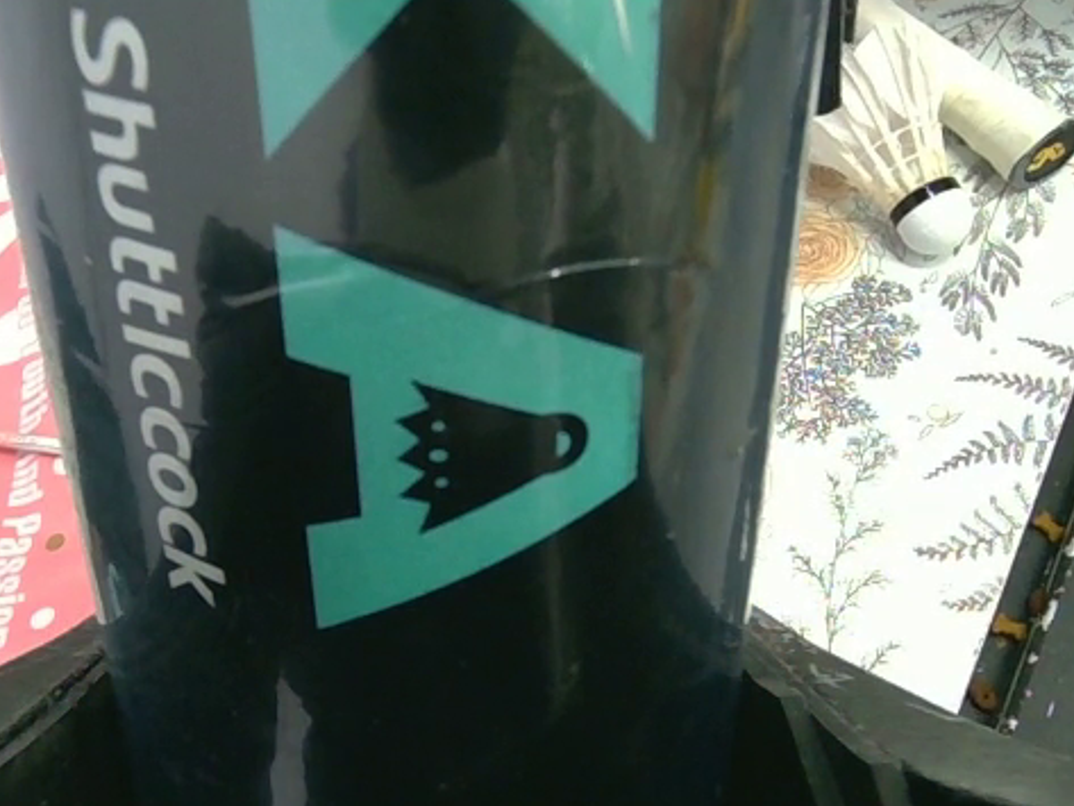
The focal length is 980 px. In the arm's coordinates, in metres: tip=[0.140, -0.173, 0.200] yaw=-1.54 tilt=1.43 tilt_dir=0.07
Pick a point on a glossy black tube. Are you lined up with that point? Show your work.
Glossy black tube: at (403, 139)
Where the gripper would land if lowered straight down: (444, 589)
Offset right in the image ≈ 0.024 m, ignoring height (the point only appears left of the landing spot because of the viewpoint)
Offset up in the image ≈ -0.018 m, ignoring height (the point only appears above the landing spot because of the viewpoint)
Image right, in the arm's axes = (cos(yaw), sin(yaw)) = (cos(-1.54), sin(-1.54)) = (0.031, -1.000)
Image up, in the arm's axes = (-sin(yaw), cos(yaw)) = (1.000, 0.031)
Move = offset right × image right + offset up × image up = 0.024 × (0.031, -1.000) + (-0.018) × (1.000, 0.031) = (-0.017, -0.025) m
Target = tip + move = (0.140, -0.173) + (-0.017, -0.025) = (0.123, -0.198) m
Length of the move = √((-0.017)² + (-0.025)²) = 0.030 m
Lined up (within 0.02 m)? 0.030 ≥ 0.02, so no
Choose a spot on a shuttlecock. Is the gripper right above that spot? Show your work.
Shuttlecock: at (877, 137)
Where the gripper would land if lowered straight down: (444, 589)
Offset right in the image ≈ 0.133 m
Offset up in the image ≈ 0.253 m
Image right, in the arm's axes = (cos(yaw), sin(yaw)) = (cos(-1.54), sin(-1.54)) = (0.031, -1.000)
Image up, in the arm's axes = (-sin(yaw), cos(yaw)) = (1.000, 0.031)
Move = offset right × image right + offset up × image up = 0.133 × (0.031, -1.000) + 0.253 × (1.000, 0.031) = (0.257, -0.125) m
Target = tip + move = (0.140, -0.173) + (0.257, -0.125) = (0.397, -0.298) m
Length of the move = √(0.257² + (-0.125)²) = 0.286 m
Lined up (within 0.02 m)? 0.286 ≥ 0.02, so no
